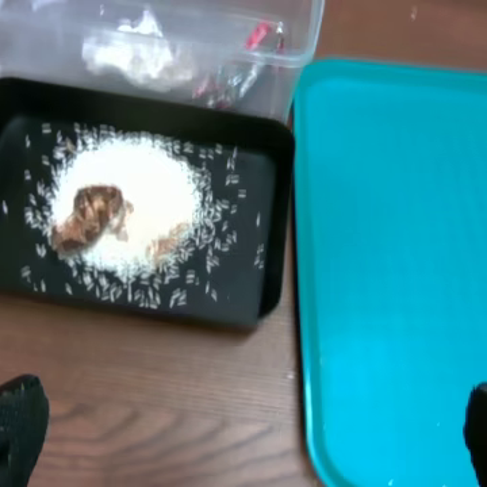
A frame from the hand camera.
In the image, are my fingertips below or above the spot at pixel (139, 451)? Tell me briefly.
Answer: The fingertips appear above the spot at pixel (139, 451) in the image.
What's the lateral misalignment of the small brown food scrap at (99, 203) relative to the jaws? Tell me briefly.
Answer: I'd say 12.2 cm left.
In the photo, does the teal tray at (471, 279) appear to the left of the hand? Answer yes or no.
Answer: no
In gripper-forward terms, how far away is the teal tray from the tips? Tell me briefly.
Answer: Around 25.2 cm to go.
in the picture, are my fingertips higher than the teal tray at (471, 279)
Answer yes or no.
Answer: No.
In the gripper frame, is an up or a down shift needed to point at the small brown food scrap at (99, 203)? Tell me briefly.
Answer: Move down.
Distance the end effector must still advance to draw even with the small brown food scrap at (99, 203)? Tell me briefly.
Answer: Approximately 24.5 cm.
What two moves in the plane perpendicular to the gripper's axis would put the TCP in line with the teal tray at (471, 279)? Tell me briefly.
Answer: Shift 18.1 cm right and 11.9 cm down.
